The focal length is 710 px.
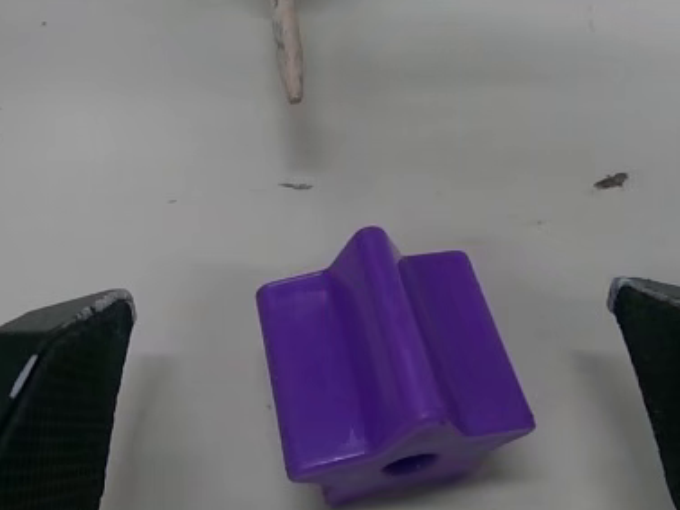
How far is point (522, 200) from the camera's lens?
142 millimetres

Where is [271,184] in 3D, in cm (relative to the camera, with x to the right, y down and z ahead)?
(-1.4, -1.4, 14.4)

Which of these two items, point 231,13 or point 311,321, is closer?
point 311,321

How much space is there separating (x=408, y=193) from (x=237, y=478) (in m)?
0.065

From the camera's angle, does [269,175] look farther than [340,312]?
Yes

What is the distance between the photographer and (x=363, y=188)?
144mm

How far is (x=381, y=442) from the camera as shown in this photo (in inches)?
3.52

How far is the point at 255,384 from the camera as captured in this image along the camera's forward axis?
0.391ft

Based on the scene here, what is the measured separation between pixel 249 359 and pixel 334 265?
0.026 meters

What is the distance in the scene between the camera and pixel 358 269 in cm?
10.1

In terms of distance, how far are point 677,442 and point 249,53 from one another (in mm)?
123

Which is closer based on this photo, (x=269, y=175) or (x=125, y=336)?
(x=125, y=336)

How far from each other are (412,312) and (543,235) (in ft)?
0.168

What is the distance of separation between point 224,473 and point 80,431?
0.121 feet

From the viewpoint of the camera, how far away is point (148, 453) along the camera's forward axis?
112 millimetres

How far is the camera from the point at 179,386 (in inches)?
4.65

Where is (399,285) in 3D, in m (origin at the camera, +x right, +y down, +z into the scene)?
(0.008, 0.004, 0.098)

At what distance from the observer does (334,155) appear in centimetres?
14.9

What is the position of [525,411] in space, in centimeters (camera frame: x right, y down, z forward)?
(2.5, 2.1, 9.7)

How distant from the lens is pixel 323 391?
9.7cm

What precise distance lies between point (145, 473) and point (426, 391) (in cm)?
5.0
